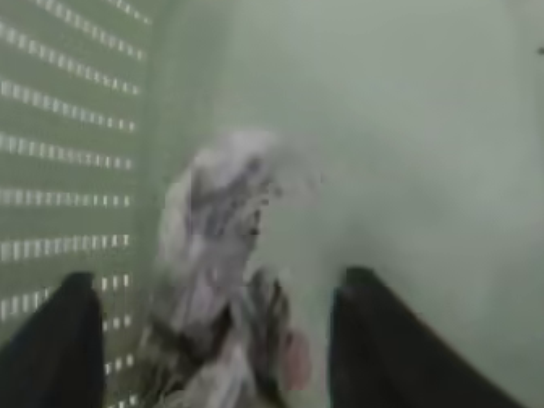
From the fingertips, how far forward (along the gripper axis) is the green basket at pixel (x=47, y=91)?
68 millimeters
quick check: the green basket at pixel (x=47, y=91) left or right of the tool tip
left
